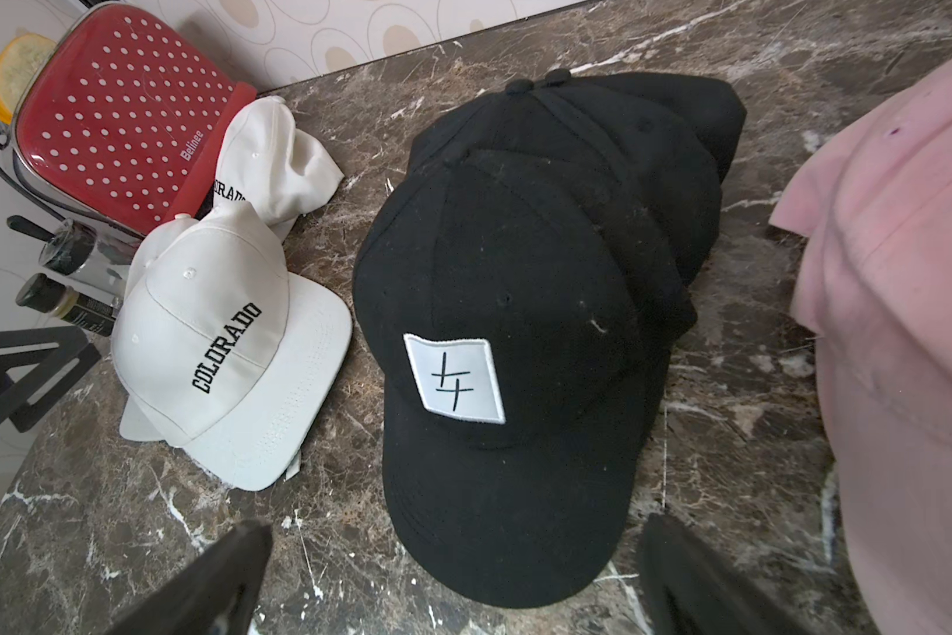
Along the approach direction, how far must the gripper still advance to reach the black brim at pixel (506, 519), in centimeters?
8.1 cm.
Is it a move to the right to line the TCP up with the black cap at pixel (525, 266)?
yep
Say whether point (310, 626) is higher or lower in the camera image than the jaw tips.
In the camera image, point (310, 626) appears lower than the jaw tips.
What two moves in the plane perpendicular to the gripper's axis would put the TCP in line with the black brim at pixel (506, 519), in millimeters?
Move 26 mm right and 99 mm down.
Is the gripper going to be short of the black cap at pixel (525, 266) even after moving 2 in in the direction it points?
yep
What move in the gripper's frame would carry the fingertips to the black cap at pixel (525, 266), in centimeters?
It's 2.9 cm right, 2.9 cm up and 9.8 cm forward in the gripper's frame.
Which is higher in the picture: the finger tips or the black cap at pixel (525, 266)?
In the picture, the black cap at pixel (525, 266) appears higher than the finger tips.
